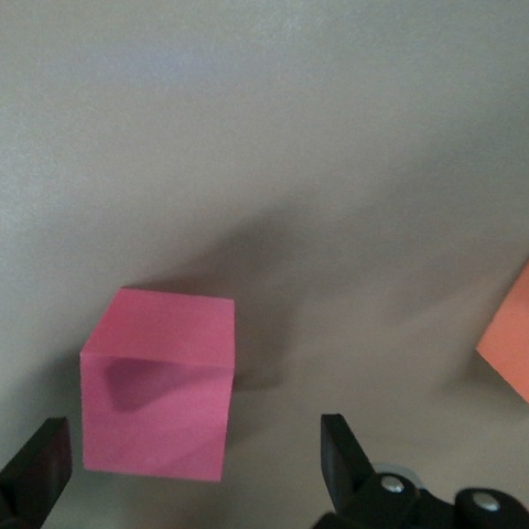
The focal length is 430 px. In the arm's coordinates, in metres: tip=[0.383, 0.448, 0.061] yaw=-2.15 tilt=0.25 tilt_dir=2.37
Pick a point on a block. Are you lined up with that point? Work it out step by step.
Block: pixel (158, 357)
Where the gripper would land: (197, 421)
Error right in the picture ≈ -0.013 m
Error up in the picture ≈ 0.029 m
Picture right, in the arm's axes = (cos(yaw), sin(yaw)) = (cos(-2.15), sin(-2.15)) = (-0.547, -0.837)
Picture up, in the arm's axes = (-sin(yaw), cos(yaw)) = (0.837, -0.547)
Move = error right × picture right + error up × picture up = -0.013 × (-0.547, -0.837) + 0.029 × (0.837, -0.547) = (0.031, -0.005) m
Target = tip + move = (0.383, 0.448) + (0.031, -0.005) = (0.414, 0.443) m
Length of the move = √(0.031² + (-0.005)²) = 0.031 m
Lined up (within 0.02 m)? 0.031 ≥ 0.02, so no
